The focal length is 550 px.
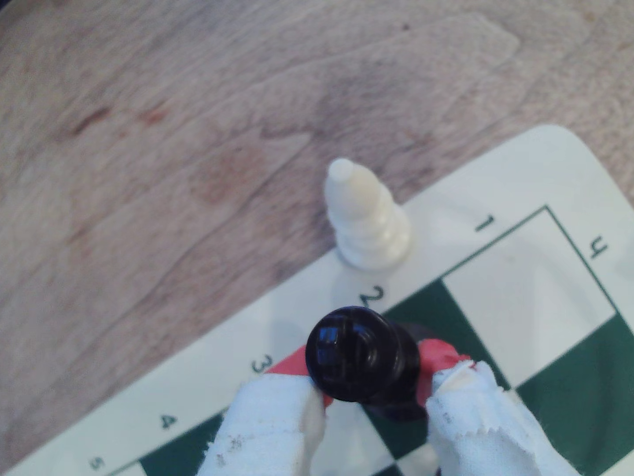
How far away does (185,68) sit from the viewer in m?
0.20

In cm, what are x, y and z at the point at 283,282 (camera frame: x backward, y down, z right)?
(-16.0, 1.3, -1.0)

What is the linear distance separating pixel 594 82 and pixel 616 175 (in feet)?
0.11

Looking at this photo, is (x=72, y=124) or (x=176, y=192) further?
(x=72, y=124)

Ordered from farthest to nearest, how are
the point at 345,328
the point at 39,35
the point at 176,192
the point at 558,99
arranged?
1. the point at 39,35
2. the point at 176,192
3. the point at 558,99
4. the point at 345,328

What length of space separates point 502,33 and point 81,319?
17.9cm

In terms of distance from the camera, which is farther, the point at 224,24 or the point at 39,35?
the point at 39,35

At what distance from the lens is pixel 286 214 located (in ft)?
0.55

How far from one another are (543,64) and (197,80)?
0.409 feet

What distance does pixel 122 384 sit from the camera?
16.4 centimetres

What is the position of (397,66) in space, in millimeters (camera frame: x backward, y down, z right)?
(-173, -58, 26)

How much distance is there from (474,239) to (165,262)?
98mm

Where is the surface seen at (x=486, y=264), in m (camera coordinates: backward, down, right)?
(-0.146, 0.007, 0.047)

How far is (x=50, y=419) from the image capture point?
16.9cm

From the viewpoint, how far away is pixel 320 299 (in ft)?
0.51

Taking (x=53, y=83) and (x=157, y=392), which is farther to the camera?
(x=53, y=83)

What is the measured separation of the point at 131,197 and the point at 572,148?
0.490 feet

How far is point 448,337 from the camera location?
0.468ft

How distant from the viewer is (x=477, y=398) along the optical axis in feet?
0.30

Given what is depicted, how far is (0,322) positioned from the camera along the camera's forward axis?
0.619 ft

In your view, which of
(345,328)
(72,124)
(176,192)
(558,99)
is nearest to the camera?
(345,328)

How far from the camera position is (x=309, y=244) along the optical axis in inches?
6.35

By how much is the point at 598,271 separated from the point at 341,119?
9.3cm
